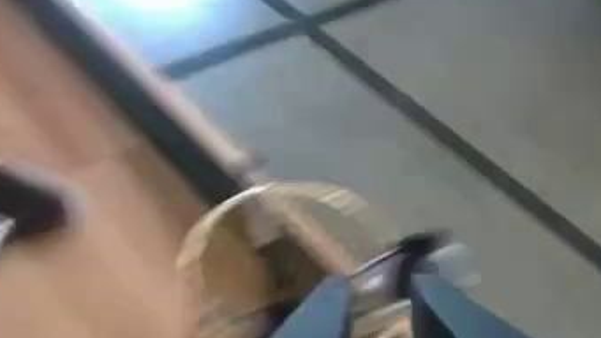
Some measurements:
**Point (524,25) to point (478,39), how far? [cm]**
26

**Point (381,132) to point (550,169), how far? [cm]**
52

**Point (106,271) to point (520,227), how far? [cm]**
140

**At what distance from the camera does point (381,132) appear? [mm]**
1686

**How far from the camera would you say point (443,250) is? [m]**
0.18

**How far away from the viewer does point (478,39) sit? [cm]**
209

